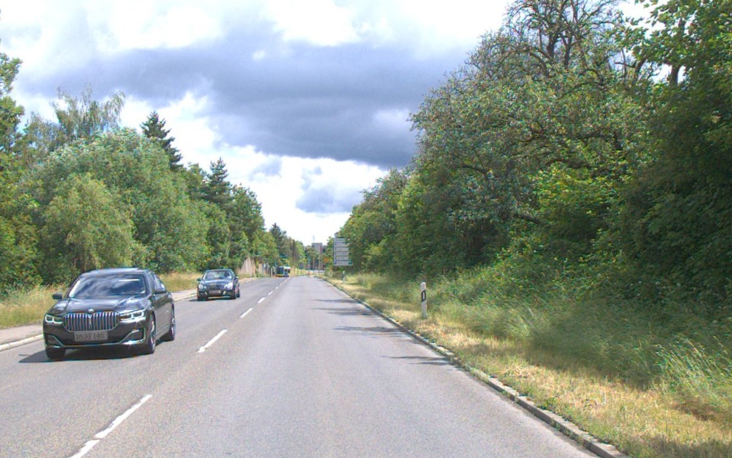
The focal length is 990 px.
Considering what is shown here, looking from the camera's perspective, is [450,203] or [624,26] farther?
[450,203]

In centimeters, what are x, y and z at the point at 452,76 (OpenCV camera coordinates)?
(324, -543, 3730)

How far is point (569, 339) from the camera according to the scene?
16371mm

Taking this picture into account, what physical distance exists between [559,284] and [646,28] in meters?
9.32

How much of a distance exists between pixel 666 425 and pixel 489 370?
15.8ft

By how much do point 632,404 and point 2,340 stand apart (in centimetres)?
1555

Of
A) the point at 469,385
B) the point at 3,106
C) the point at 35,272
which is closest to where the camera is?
the point at 469,385

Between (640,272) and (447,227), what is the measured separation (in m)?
29.1

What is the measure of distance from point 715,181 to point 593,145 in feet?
27.4

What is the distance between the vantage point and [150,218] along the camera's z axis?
225 feet

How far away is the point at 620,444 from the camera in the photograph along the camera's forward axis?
8.21m

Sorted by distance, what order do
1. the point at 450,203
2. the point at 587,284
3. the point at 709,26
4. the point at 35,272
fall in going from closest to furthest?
the point at 709,26 → the point at 587,284 → the point at 450,203 → the point at 35,272

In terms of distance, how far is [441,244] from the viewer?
48724mm

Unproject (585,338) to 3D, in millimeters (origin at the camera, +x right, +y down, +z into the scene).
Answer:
(3639, 1730, 16469)

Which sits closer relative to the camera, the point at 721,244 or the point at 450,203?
the point at 721,244

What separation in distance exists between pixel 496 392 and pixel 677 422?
291 centimetres

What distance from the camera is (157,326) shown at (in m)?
17.9

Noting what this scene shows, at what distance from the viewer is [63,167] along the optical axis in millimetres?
70462

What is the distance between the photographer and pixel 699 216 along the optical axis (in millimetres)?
17881

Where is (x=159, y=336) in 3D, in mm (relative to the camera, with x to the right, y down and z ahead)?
(-3842, 1914, 18169)

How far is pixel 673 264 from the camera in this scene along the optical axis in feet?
63.0

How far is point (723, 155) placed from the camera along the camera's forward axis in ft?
52.1

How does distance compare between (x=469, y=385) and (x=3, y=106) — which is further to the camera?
(x=3, y=106)
